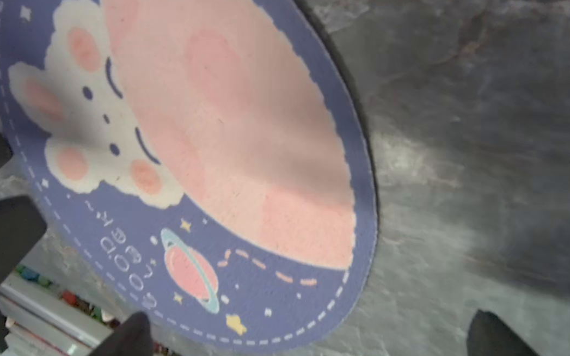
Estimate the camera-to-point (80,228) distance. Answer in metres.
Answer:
0.192m
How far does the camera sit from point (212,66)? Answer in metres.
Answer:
0.110m
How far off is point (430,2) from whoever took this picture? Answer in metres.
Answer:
0.076m
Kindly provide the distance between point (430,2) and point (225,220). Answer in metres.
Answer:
0.099m
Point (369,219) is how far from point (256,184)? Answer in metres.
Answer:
0.039m
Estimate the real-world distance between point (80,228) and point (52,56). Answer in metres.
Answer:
0.085m
